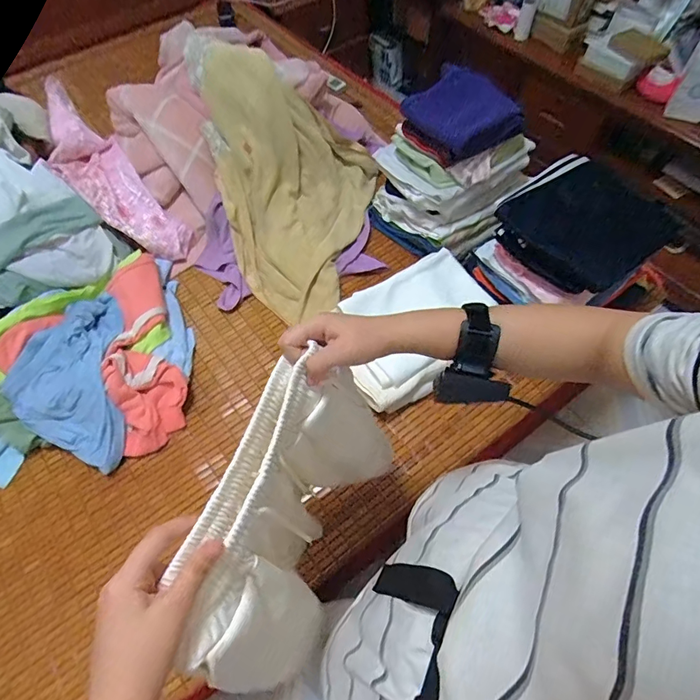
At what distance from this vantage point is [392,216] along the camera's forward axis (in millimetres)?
1122

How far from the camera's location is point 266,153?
1.10 metres

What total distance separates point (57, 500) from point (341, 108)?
114.1cm

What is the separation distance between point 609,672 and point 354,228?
1061 millimetres

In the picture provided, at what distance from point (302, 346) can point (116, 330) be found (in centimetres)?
70.5

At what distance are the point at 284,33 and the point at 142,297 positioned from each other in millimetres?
1276

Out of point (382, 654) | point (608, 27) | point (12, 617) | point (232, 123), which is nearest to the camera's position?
point (382, 654)

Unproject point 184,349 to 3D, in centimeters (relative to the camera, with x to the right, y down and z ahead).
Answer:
(-36.0, -0.2, 98.0)

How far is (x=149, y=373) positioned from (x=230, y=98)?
67.2cm

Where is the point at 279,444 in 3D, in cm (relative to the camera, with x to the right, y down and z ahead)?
(-6.1, 8.2, 39.0)

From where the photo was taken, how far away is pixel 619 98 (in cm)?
134.0

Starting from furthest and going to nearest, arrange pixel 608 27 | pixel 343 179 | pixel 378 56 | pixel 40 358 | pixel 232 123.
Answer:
pixel 378 56, pixel 608 27, pixel 343 179, pixel 232 123, pixel 40 358

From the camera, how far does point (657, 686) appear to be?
173mm

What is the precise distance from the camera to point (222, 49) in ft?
3.43

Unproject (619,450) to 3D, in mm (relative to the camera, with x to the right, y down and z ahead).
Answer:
(160, 60, 268)

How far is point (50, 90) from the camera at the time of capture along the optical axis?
3.512 ft

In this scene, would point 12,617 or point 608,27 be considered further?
point 608,27

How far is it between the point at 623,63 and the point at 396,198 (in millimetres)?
799

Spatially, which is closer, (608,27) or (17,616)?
(17,616)

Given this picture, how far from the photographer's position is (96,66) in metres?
1.71

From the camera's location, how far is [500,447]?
0.87 meters

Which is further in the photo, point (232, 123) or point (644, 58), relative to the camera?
point (644, 58)

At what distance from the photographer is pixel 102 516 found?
0.84m
